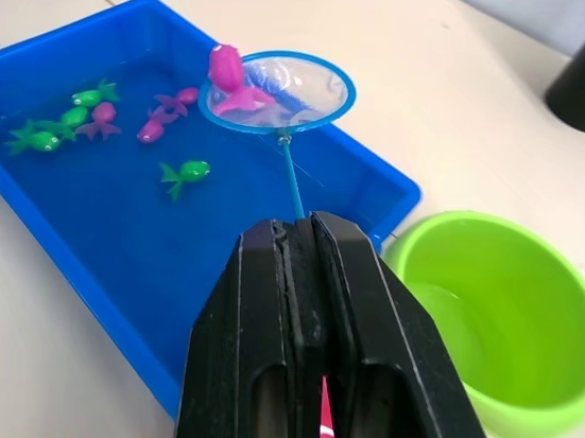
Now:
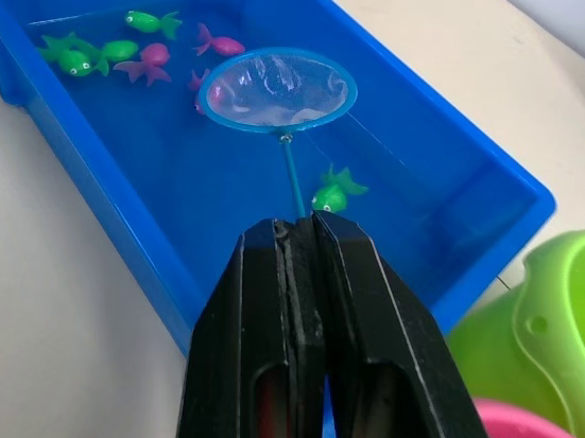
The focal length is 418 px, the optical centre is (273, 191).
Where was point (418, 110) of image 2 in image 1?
[318, 133]
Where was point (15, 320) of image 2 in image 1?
[22, 358]
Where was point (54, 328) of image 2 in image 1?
[52, 359]
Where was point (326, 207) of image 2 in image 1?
hidden
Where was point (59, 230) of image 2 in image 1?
[47, 283]
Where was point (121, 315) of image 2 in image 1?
[101, 341]
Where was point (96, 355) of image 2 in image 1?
[85, 374]
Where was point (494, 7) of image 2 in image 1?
out of view
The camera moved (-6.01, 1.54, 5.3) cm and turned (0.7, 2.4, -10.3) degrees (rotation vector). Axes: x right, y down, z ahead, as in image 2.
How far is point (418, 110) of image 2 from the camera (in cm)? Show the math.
Same point in image 1: (318, 133)
Lens distortion: small
With the camera's turn undone = (318, 133) rotated by (-0.7, -2.4, 10.3) degrees = (310, 146)
Shift in x = 310 - 418 = -108 px
Pixels from centre = 310 - 273 = 37 px
Depth = (focal length * move right - pixels from centre * move ahead) / shift = (418 * (-6.01) - 37 * 5.3) / (-108) = (-2512.18 - 196.1) / (-108) = -2708.28 / (-108) = 25.1 cm
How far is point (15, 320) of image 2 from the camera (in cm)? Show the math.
Same point in image 1: (22, 358)
Lens distortion: small
With the camera's turn undone = (22, 358) rotated by (-0.7, -2.4, 10.3) degrees = (-31, 318)
Shift in x = -31 - 15 = -46 px
Pixels from centre = -31 - 273 = -304 px
Depth = (focal length * move right - pixels from centre * move ahead) / shift = (418 * (-6.01) - (-304) * 5.3) / (-46) = (-2512.18 - (-1611.2)) / (-46) = -900.98 / (-46) = 19.6 cm
